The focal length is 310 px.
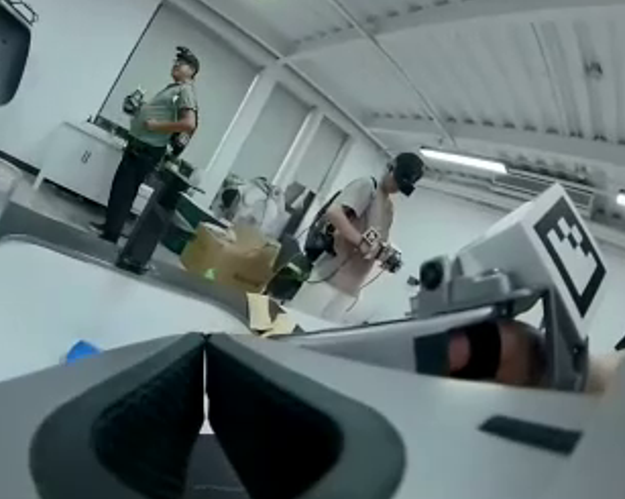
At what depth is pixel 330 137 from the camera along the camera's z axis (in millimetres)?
4685

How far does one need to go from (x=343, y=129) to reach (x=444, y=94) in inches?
70.30

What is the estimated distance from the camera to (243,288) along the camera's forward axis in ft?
9.988

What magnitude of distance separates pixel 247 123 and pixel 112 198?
2269 mm

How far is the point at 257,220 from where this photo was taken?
11.818 feet

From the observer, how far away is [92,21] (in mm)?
2046

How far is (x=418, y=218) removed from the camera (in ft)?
17.265

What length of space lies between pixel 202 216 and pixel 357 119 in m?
2.843

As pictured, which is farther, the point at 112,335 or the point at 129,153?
the point at 129,153

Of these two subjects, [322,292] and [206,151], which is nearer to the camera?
[322,292]

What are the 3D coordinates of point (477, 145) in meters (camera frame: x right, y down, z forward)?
(2.047, -1.143, 3.680)

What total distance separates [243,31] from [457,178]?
375.1 cm

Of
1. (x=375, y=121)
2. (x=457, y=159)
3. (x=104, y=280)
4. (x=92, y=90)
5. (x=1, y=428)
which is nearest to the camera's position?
(x=1, y=428)

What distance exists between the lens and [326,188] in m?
4.889

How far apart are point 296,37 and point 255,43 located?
53.4 cm

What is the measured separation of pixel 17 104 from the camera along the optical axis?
1871mm

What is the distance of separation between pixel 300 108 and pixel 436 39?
2.226 metres

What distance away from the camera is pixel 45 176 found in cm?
208.7

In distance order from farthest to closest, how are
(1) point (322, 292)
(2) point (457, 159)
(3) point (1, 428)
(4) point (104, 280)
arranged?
(2) point (457, 159)
(1) point (322, 292)
(4) point (104, 280)
(3) point (1, 428)

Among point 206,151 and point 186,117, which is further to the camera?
point 206,151

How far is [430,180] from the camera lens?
5120mm

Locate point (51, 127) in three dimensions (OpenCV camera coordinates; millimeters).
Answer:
(-2606, -1208, 2206)

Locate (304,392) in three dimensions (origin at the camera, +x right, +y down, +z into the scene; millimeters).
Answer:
(-1, 36, 78)
